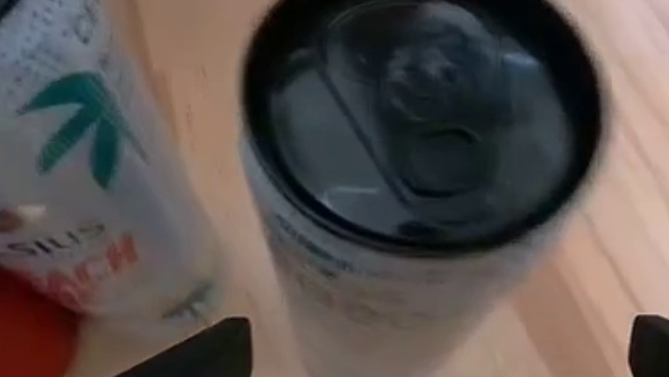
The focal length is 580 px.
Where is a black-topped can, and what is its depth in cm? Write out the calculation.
Position in the image: (423, 102)
Endpoints: (260, 212), (602, 106)
Size in pixels = sqrt((602 - 260)^2 + (212 - 106)^2) = 358 px
Physical size: about 5.6 cm
Distance from the camera = focal length * physical size / size in pixels = 580 * 5.6 / 358 = 9.1 cm
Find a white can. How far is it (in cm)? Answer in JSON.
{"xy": [11, 136], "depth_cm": 10.0}
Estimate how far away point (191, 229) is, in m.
0.19
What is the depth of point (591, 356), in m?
0.23
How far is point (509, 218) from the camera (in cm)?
8.2
